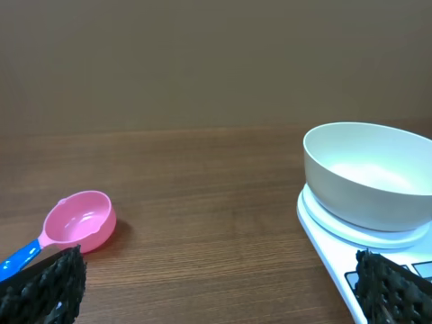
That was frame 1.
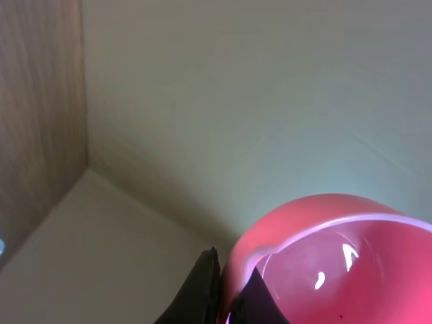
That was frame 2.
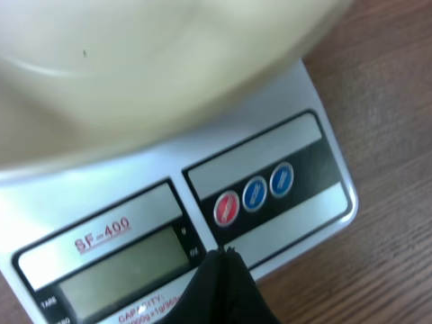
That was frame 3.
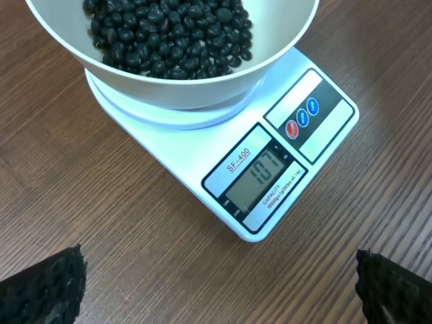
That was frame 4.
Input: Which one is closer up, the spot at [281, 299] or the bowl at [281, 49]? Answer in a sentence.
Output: In the comparison between the spot at [281, 299] and the bowl at [281, 49], the closer to the camera is the bowl at [281, 49].
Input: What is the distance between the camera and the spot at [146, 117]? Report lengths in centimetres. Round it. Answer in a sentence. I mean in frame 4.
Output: Measured from the camera, the spot at [146, 117] is 21 cm away.
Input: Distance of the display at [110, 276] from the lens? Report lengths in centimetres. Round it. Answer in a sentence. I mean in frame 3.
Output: Along the camera's viewing axis, the display at [110, 276] is 12 cm out.
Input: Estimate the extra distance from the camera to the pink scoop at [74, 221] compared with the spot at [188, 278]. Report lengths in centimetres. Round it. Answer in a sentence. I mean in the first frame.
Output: Depth-wise, the pink scoop at [74, 221] exceeds the spot at [188, 278] by 6 cm.
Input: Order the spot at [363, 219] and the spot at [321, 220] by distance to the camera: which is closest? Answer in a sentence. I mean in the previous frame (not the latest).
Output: Looking at the spot at [363, 219] and the spot at [321, 220], the camera sits closer to the spot at [321, 220].
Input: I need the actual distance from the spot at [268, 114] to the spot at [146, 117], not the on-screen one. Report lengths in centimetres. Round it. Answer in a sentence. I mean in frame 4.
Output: The 3D distance between the spot at [268, 114] and the spot at [146, 117] comes to 9 cm.
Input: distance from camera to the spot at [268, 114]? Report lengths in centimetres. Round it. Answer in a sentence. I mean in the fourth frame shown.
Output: The camera sees the spot at [268, 114] at a depth of 23 cm.
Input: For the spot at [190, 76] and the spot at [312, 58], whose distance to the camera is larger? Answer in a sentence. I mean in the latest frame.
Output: Of the spot at [190, 76] and the spot at [312, 58], the one farther from the camera is the spot at [312, 58].
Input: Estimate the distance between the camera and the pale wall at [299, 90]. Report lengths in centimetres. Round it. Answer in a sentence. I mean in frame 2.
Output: The estimated depth of the pale wall at [299, 90] from the camera is 35 cm.
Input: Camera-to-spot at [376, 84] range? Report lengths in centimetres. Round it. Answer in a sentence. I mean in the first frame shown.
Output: The spot at [376, 84] has a depth from the camera of 63 cm.
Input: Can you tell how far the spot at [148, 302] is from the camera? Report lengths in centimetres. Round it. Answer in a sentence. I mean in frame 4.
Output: The range from the camera to the spot at [148, 302] is 21 cm.
